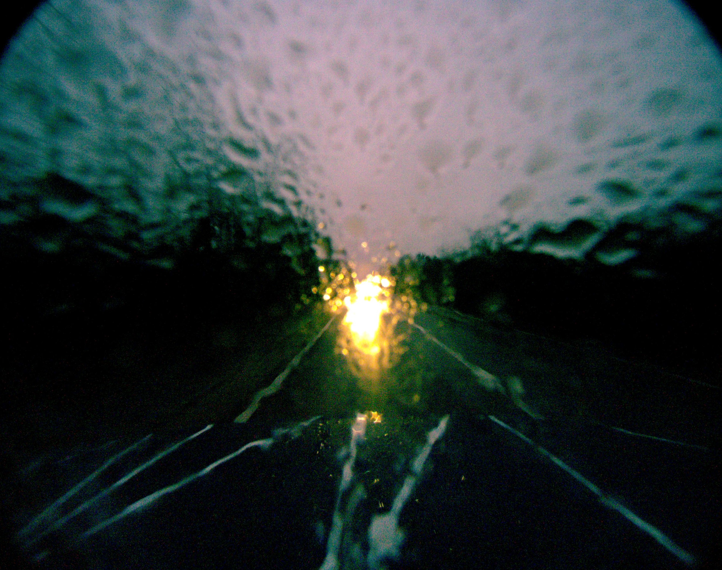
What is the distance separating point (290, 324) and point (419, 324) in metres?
6.22

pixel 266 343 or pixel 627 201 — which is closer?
pixel 266 343

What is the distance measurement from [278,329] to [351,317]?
367 centimetres

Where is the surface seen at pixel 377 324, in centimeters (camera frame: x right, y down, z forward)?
(61, 153, 1050)

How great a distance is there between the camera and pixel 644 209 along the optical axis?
1859 cm

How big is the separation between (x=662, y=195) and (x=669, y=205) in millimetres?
3953

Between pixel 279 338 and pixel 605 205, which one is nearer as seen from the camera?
pixel 279 338

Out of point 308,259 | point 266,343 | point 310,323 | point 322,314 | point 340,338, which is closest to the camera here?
point 340,338

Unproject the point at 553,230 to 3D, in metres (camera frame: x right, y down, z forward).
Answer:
(20.19, -6.03, 26.80)

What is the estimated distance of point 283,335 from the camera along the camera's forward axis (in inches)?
388

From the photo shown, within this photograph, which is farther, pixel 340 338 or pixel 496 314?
pixel 496 314

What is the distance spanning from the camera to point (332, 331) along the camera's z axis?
9.27 m

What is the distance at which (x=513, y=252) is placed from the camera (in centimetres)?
3643

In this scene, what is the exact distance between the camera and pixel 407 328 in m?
9.59

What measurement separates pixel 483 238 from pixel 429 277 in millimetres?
28548

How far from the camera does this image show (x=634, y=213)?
744 inches

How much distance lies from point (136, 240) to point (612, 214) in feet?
120

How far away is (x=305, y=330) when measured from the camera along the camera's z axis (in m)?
10.6

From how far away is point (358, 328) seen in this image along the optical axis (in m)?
9.83

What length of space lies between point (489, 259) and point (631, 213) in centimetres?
2132

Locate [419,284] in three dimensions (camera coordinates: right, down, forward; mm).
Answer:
(10684, -595, 47615)

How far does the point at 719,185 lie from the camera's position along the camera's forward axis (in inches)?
599

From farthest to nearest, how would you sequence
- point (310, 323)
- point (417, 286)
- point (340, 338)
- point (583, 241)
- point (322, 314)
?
point (417, 286) > point (583, 241) > point (322, 314) > point (310, 323) > point (340, 338)
